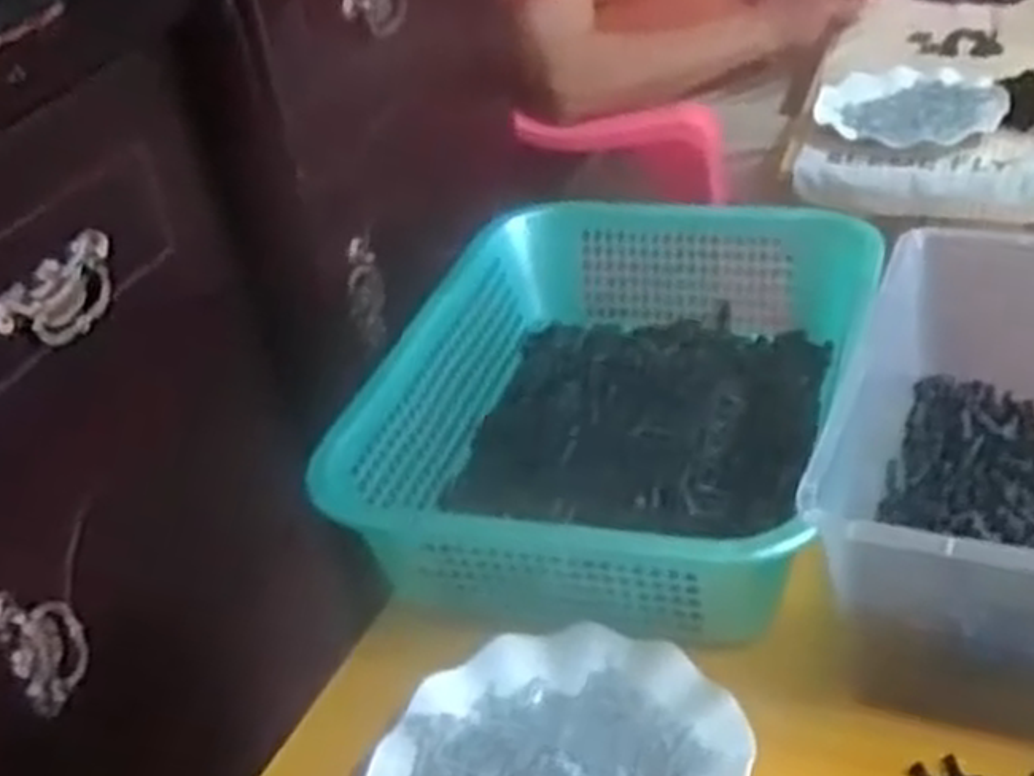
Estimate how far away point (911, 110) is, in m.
1.242
